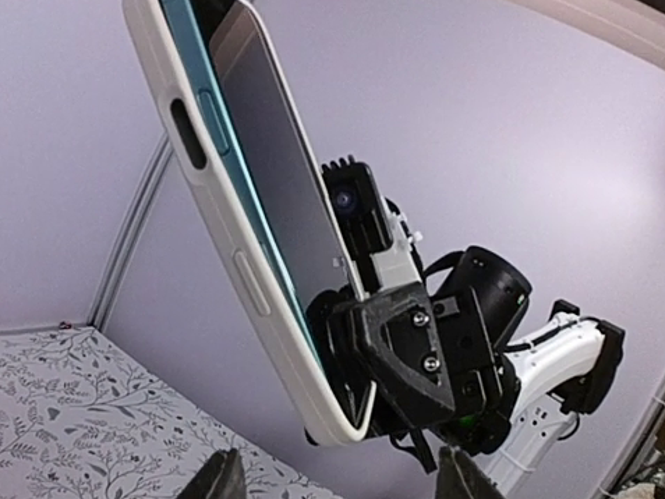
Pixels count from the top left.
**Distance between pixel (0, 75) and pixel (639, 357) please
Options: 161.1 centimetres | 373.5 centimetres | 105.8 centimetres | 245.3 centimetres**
105.8 centimetres

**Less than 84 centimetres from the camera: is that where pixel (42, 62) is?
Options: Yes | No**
Yes

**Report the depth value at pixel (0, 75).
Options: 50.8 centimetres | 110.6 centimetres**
50.8 centimetres

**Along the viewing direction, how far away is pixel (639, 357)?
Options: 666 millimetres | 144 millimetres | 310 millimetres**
666 millimetres

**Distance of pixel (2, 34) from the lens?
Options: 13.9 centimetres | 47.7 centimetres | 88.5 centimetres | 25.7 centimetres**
47.7 centimetres

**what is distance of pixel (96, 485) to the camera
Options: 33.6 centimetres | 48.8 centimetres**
48.8 centimetres

